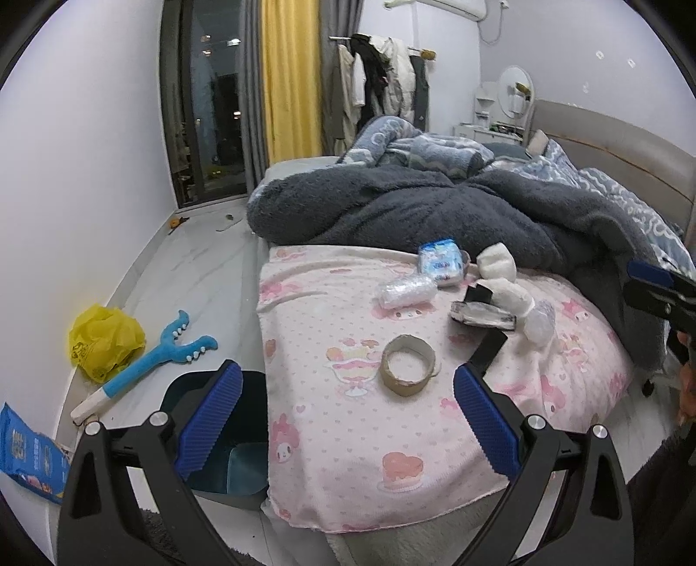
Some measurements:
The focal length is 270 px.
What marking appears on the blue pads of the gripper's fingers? Fine parallel ridges
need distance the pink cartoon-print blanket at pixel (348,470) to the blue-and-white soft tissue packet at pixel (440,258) 272 mm
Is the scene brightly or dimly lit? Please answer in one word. Brightly
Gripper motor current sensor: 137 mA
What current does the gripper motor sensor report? 137 mA
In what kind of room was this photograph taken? The photograph was taken in a bedroom.
